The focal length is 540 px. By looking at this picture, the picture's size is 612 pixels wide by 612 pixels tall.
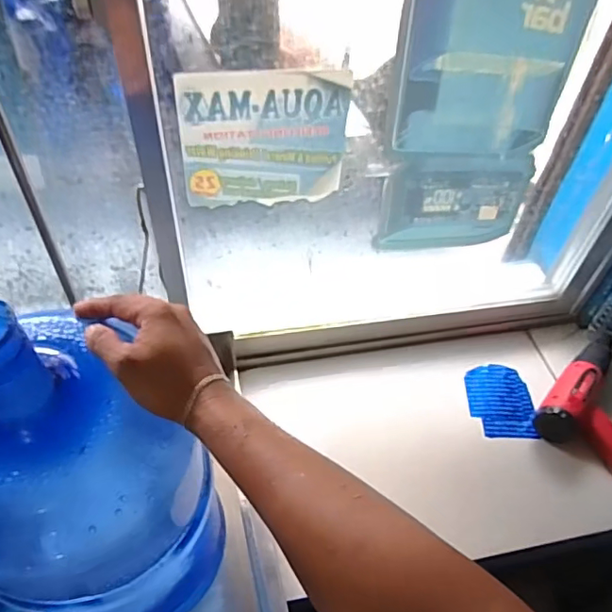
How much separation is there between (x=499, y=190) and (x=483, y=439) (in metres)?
0.400

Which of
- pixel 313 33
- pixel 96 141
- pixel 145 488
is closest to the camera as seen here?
pixel 145 488

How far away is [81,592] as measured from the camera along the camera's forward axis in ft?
1.485

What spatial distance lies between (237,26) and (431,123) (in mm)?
265

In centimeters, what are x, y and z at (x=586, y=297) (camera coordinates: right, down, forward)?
(52.9, -0.6, 104.2)

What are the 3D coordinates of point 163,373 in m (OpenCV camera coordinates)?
(-0.112, 0.057, 0.425)

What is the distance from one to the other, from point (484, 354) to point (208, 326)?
0.522 meters

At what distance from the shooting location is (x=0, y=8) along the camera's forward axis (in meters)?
0.598

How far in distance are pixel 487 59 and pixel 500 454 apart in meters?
0.581

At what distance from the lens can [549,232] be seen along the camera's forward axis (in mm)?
1166

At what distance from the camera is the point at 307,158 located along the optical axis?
74.2 centimetres

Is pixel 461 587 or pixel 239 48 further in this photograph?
pixel 239 48

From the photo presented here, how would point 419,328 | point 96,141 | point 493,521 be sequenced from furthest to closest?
point 419,328 → point 493,521 → point 96,141

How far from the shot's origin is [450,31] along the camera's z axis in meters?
0.665

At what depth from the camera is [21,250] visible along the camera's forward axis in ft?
2.558

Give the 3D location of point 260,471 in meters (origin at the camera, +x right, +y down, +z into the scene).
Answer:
(-0.031, 0.117, 0.362)

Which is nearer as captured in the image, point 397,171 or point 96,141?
point 96,141

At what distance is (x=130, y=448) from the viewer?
53.5cm

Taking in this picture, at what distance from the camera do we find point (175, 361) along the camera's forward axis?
42.9 cm

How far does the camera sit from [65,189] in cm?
73.8

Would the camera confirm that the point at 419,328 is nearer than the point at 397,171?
No

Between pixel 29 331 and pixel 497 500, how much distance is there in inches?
29.86

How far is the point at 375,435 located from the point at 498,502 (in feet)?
0.780
